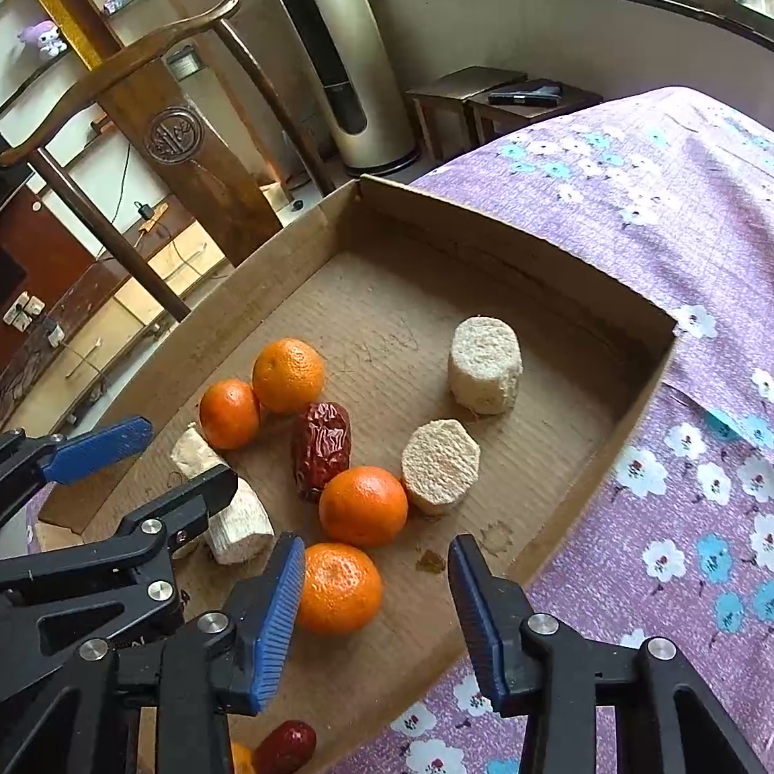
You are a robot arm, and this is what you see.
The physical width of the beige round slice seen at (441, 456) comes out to 32 millimeters.
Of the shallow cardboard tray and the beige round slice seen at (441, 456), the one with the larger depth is the shallow cardboard tray.
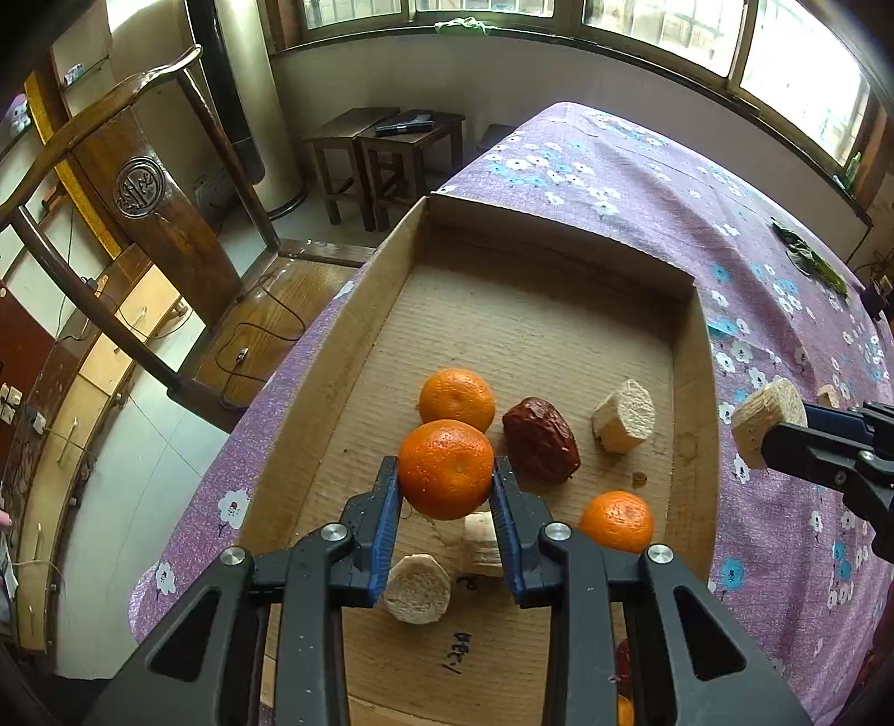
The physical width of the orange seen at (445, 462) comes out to 30 millimeters.
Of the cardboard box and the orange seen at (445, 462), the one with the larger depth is the cardboard box.
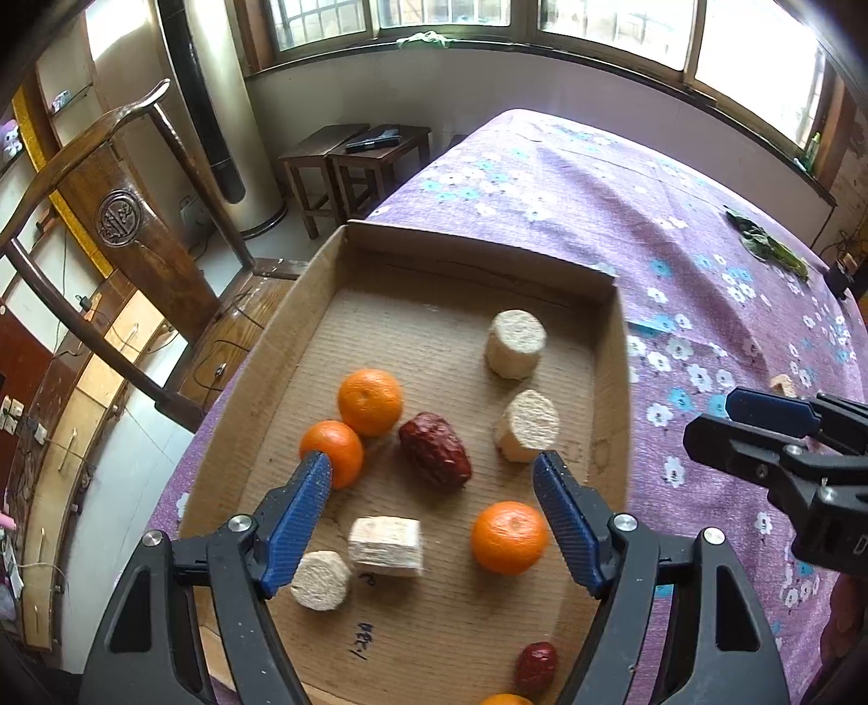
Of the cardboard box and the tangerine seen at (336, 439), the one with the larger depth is the cardboard box.
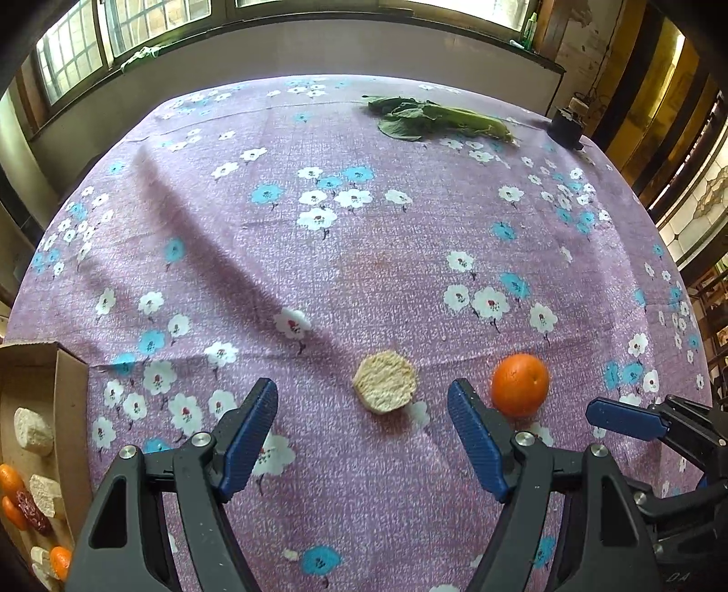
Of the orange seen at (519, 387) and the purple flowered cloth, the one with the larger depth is the purple flowered cloth.
